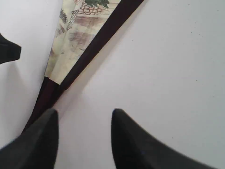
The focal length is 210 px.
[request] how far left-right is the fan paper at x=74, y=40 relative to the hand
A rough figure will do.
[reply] Left: 14mm.
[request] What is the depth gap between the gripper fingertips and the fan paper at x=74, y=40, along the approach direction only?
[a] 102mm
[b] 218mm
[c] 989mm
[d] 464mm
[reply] b
